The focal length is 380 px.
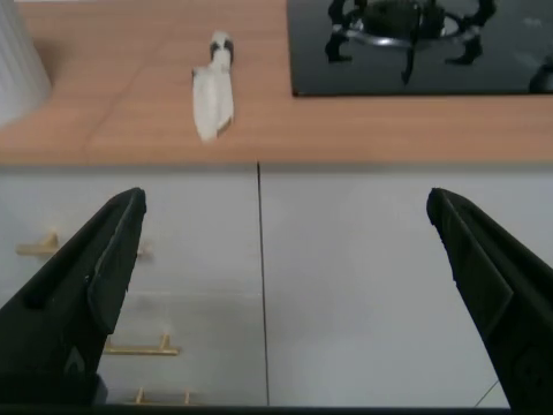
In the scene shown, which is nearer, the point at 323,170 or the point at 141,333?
the point at 323,170

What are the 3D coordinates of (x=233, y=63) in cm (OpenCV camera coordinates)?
(-5.2, -17.2, 45.0)

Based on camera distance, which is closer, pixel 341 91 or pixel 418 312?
pixel 341 91

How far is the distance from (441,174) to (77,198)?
35.2 centimetres

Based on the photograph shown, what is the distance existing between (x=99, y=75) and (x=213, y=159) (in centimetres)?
21.7

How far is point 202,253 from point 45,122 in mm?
208

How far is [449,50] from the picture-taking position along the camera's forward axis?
0.478 metres

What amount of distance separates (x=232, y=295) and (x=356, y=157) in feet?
0.882

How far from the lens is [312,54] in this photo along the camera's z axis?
46.1cm

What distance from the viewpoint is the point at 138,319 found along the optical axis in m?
0.548

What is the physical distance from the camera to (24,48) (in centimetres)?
36.8

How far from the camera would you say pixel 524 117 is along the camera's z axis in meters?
0.365

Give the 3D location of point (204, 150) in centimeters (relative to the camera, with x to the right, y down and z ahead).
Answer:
(-6.2, -4.9, 32.1)

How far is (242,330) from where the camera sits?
0.571m

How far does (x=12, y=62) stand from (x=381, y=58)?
0.398 m

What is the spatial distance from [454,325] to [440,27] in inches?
17.00

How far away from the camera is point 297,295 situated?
504mm

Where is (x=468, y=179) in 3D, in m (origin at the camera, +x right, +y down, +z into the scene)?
(0.179, -0.026, 0.358)

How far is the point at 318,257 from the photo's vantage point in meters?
0.444

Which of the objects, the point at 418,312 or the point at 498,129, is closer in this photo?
the point at 498,129

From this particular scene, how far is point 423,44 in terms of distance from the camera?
49.2 cm
